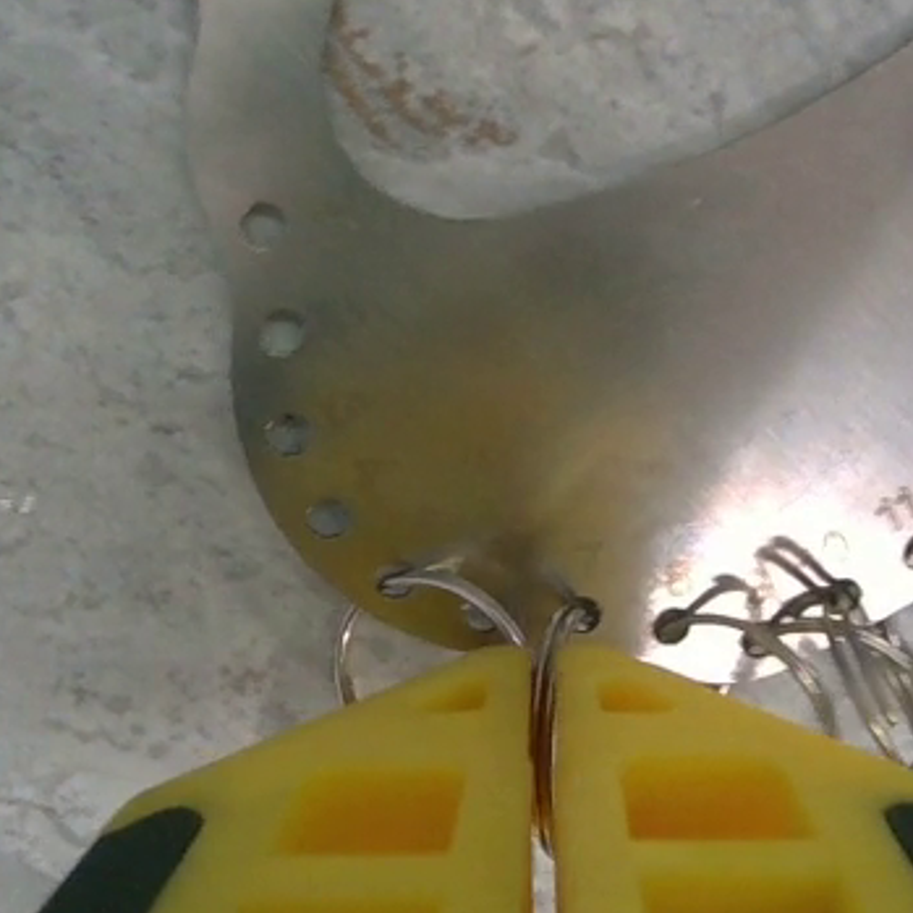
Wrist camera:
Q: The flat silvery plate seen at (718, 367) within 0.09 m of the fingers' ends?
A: Yes.
